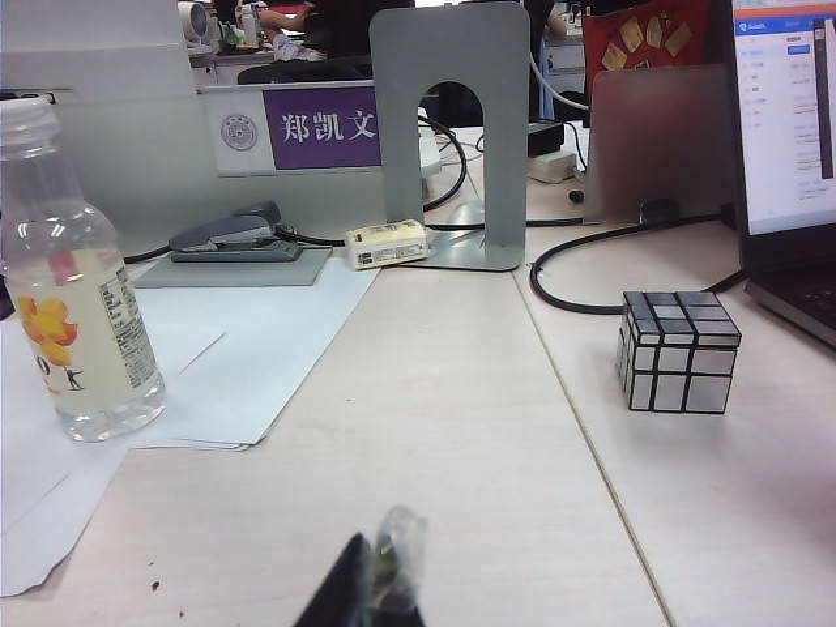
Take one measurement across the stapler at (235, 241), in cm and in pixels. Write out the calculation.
Actual size ≈ 5.2 cm
Endpoints: (235, 212), (235, 261)
Size in the image = 261 - 212 = 49 px
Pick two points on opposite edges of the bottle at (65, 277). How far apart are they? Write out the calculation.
Actual size ≈ 20.2 cm
Endpoints: (10, 100), (116, 436)
Size in the image = √((116 - 10)² + (436 - 100)²) = 352 px
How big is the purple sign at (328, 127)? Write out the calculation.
Actual size ≈ 11.0 cm
Endpoints: (269, 130), (376, 125)
Size in the image = √((376 - 269)² + (130 - 125)²) = 107 px
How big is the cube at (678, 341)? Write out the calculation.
Actual size ≈ 7.9 cm
Endpoints: (675, 412), (681, 292)
Size in the image = √((681 - 675)² + (412 - 292)²) = 120 px
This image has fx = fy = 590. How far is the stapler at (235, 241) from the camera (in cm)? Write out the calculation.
Depth = focal length · actual size / size in the image = 590 · 5.2 / 49 = 62.6 cm
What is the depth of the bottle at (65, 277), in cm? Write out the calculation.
Depth = focal length · actual size / size in the image = 590 · 20.2 / 352 = 33.9 cm
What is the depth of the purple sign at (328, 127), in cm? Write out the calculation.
Depth = focal length · actual size / size in the image = 590 · 11.0 / 107 = 60.7 cm
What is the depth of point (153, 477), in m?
0.347
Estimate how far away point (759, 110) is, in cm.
47.6
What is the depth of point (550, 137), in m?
0.862
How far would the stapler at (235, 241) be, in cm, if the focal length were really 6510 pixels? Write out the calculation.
Depth = focal length · actual size / size in the image = 6510 · 5.2 / 49 = 690.9 cm
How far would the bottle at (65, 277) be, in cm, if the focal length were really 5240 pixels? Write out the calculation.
Depth = focal length · actual size / size in the image = 5240 · 20.2 / 352 = 300.7 cm
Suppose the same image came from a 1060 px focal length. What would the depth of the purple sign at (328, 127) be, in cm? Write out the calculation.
Depth = focal length · actual size / size in the image = 1060 · 11.0 / 107 = 109.0 cm
